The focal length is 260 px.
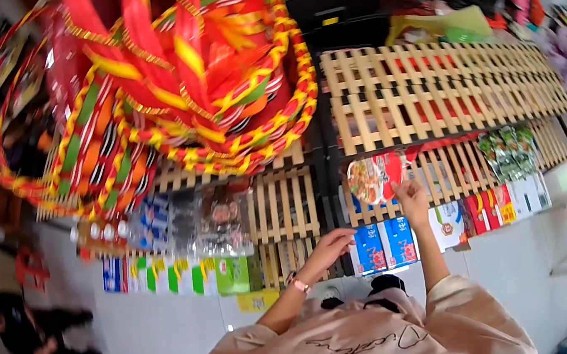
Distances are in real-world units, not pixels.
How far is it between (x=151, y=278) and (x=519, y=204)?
1.722 metres

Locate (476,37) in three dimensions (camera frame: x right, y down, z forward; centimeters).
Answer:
(108.0, -82.0, 100.0)

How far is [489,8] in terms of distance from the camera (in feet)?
3.602

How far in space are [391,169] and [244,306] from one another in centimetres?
101.0

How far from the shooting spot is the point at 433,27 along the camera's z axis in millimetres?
1082

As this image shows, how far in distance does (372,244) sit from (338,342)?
1.957 ft

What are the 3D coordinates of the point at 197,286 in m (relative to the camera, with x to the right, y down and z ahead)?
(-0.374, 0.454, 0.966)

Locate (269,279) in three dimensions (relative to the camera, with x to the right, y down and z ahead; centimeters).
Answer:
(-7.2, 44.9, 106.3)

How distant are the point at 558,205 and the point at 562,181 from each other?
1069 mm

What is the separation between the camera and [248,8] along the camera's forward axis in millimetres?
475

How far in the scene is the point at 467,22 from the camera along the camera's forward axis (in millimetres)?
879

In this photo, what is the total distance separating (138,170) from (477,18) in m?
1.557

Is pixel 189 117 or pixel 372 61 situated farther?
pixel 372 61

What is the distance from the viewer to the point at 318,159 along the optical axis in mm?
545

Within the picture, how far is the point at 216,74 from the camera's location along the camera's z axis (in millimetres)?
430

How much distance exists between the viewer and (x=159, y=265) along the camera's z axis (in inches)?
40.55

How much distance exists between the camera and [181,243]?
0.833 meters

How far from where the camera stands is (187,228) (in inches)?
33.49

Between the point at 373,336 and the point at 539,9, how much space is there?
2.874 meters
